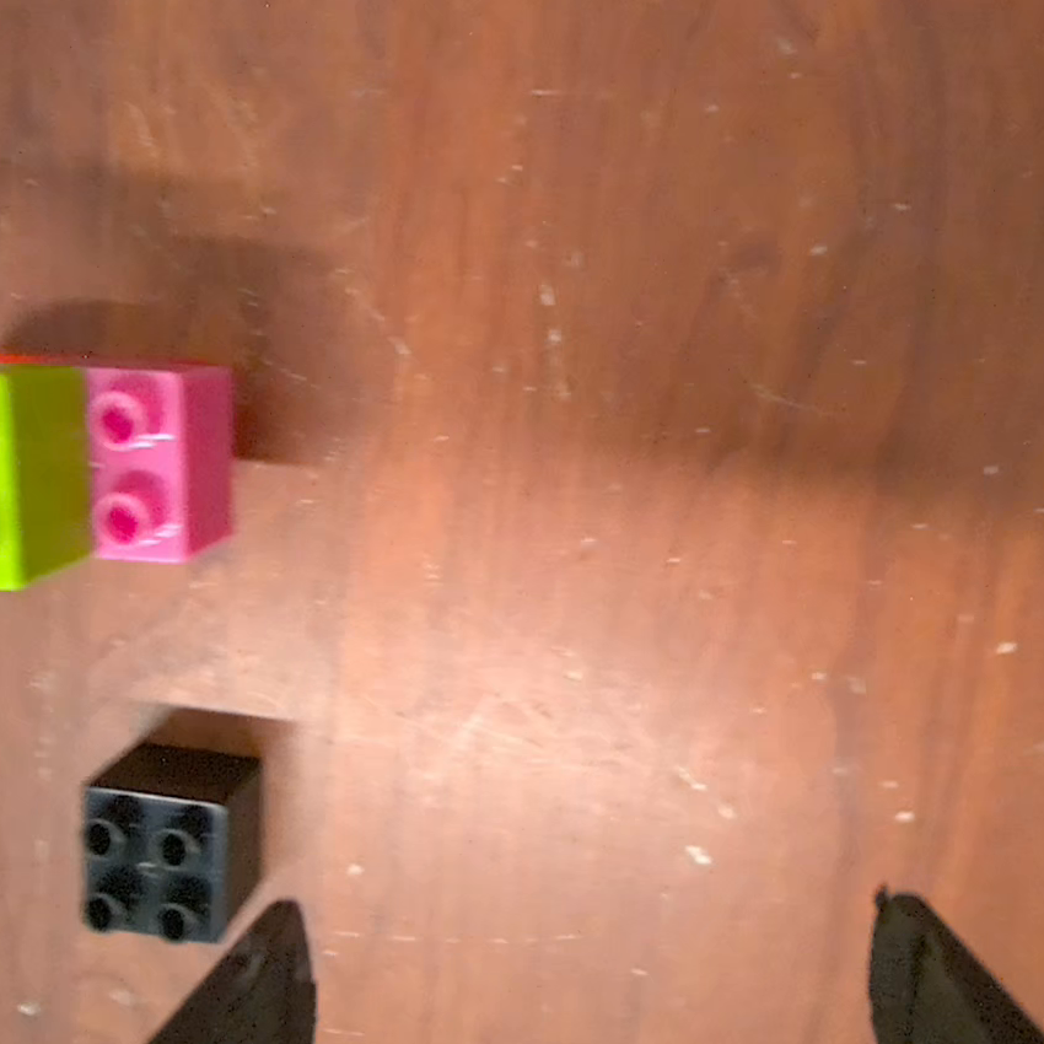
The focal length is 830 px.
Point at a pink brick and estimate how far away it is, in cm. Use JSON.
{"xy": [161, 412], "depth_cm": 14.3}
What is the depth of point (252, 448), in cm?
18.1
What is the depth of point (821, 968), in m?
0.193
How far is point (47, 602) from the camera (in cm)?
19.0
